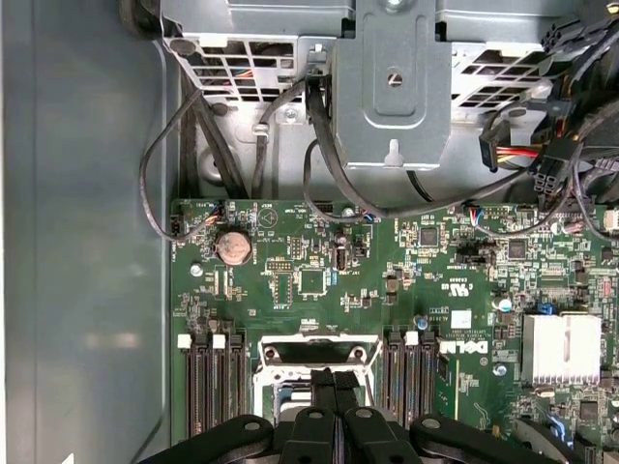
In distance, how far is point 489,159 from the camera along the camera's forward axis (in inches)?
8.24

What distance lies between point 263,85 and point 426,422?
18.5cm

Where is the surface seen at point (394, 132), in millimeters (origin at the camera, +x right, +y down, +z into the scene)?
(35, -43, 159)

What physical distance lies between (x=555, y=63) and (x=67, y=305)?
23.4 cm

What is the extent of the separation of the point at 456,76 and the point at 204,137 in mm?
157

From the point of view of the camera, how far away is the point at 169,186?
0.778ft

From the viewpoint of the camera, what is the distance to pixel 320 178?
254 millimetres

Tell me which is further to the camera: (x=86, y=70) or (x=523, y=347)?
(x=523, y=347)

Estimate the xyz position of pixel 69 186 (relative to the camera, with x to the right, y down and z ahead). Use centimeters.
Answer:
(-8.5, -1.8, 13.4)

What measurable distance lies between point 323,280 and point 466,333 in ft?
0.326

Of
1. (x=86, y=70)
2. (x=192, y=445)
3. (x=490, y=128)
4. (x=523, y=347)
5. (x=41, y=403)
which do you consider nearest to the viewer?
(x=192, y=445)

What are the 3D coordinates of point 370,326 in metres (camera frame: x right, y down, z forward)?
(0.039, 0.057, 0.244)

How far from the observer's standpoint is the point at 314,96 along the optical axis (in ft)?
0.574

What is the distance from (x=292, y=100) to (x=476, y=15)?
0.117 meters

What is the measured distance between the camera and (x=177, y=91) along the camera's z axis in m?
0.235

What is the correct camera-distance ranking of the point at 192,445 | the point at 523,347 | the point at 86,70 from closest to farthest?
1. the point at 192,445
2. the point at 86,70
3. the point at 523,347

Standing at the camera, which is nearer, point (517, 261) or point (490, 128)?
point (490, 128)

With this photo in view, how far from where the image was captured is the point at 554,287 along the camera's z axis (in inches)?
9.72

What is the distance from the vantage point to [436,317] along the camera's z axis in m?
0.245

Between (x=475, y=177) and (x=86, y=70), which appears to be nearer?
(x=86, y=70)

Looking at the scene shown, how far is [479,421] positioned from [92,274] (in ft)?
0.803

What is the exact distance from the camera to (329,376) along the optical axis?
0.146 metres

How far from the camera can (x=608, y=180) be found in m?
0.248
